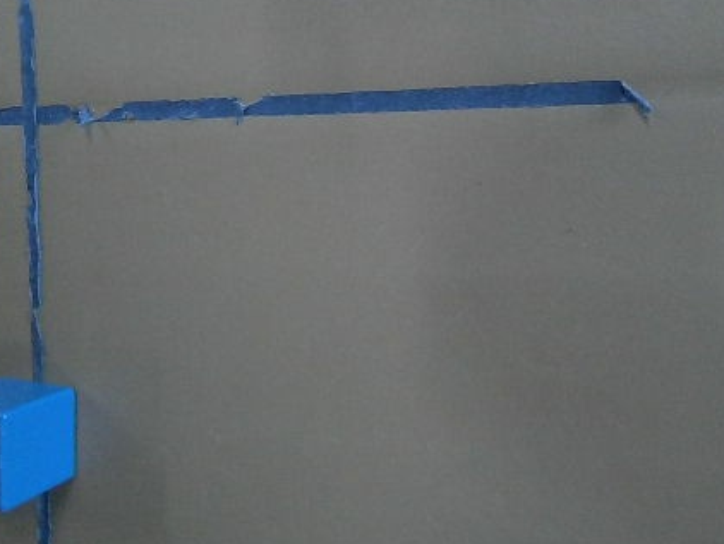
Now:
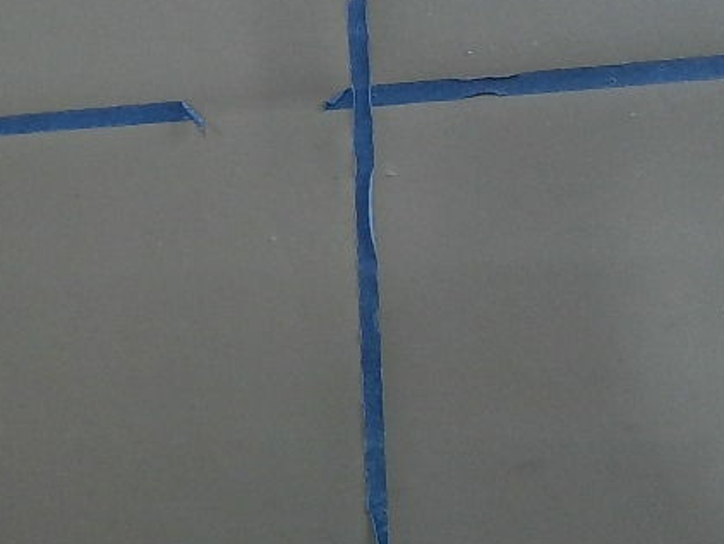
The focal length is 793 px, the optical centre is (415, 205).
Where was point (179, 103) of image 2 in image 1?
[616, 83]
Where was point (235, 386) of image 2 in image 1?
[672, 413]
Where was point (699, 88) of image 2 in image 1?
out of view
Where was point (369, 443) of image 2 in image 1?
out of view
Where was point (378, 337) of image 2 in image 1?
out of view
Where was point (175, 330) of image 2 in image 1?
[598, 344]
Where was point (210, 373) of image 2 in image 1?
[640, 395]
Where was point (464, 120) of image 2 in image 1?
out of view
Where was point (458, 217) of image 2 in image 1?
out of view
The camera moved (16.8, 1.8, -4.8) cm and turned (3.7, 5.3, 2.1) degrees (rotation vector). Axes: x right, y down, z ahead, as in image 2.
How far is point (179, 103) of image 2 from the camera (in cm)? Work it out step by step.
Same point in image 1: (616, 83)
Lens distortion: small
With the camera's turn undone = (616, 83) rotated by (-3.7, -5.3, -2.1) degrees = (535, 131)
Shift in x = 535 - 179 = 356 px
Pixels from centre = 535 - 415 = 120 px
Depth = (focal length * move right - pixels from centre * move ahead) / shift = (793 * 16.8 - 120 * (-4.8)) / 356 = (13322.4 - (-576)) / 356 = 13898.4 / 356 = 39.0 cm
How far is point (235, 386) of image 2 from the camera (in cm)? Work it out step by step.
Same point in image 1: (672, 413)
Lens distortion: small
With the camera's turn undone = (672, 413) rotated by (-3.7, -5.3, -2.1) degrees = (605, 454)
Shift in x = 605 - 235 = 370 px
Pixels from centre = 605 - 415 = 190 px
Depth = (focal length * move right - pixels from centre * move ahead) / shift = (793 * 16.8 - 190 * (-4.8)) / 370 = (13322.4 - (-912)) / 370 = 14234.4 / 370 = 38.5 cm
